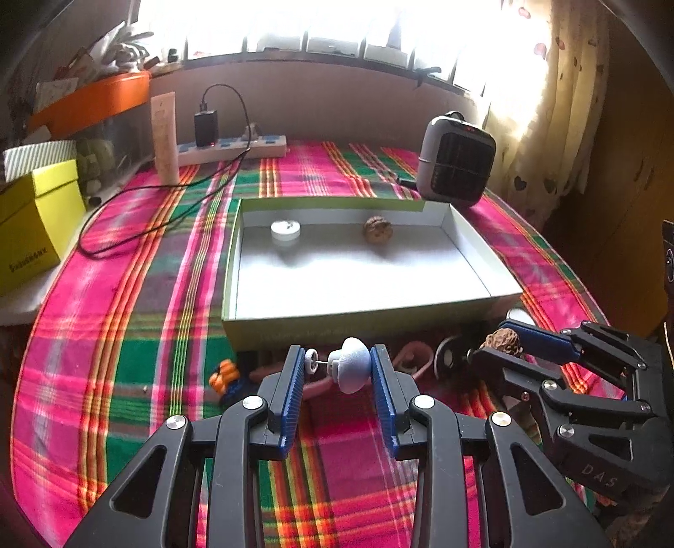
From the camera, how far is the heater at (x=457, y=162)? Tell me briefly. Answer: Estimated at 12.3 in.
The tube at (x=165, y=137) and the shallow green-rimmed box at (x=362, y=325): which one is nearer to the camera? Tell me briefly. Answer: The shallow green-rimmed box, I think.
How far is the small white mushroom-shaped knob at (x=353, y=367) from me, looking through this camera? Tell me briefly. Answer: The camera is 4.2 in from the small white mushroom-shaped knob at (x=353, y=367).
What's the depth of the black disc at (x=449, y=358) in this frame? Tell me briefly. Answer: Estimated at 6.1 in.
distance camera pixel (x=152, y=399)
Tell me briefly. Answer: The camera is 4.9 in from pixel (x=152, y=399).
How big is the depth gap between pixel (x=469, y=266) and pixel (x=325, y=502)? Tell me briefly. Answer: Just about 6.1 in.
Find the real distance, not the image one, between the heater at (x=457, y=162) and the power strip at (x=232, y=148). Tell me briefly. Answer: Looks like 14.5 in.
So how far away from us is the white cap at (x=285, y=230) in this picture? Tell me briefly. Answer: It's about 9.0 in away.
